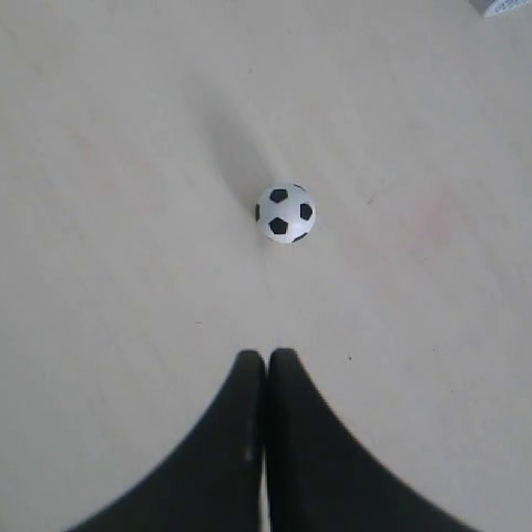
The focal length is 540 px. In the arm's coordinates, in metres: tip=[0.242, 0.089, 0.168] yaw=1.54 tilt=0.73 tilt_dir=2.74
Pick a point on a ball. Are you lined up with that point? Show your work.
Ball: pixel (285, 214)
Where the gripper would land if lowered vertically: (153, 407)
Offset right in the picture ≈ 0.060 m
Offset up in the picture ≈ 0.104 m
Picture right, in the arm's axes = (cos(yaw), sin(yaw)) = (cos(1.54), sin(1.54)) = (0.031, 1.000)
Picture up, in the arm's axes = (-sin(yaw), cos(yaw)) = (-1.000, 0.031)
Move = offset right × picture right + offset up × picture up = 0.060 × (0.031, 1.000) + 0.104 × (-1.000, 0.031) = (-0.102, 0.063) m
Goal = tip + move = (0.242, 0.089) + (-0.102, 0.063) = (0.140, 0.152) m
Length of the move = √((-0.102)² + 0.063²) = 0.120 m
Lined up (within 0.02 m)? 0.120 ≥ 0.02, so no
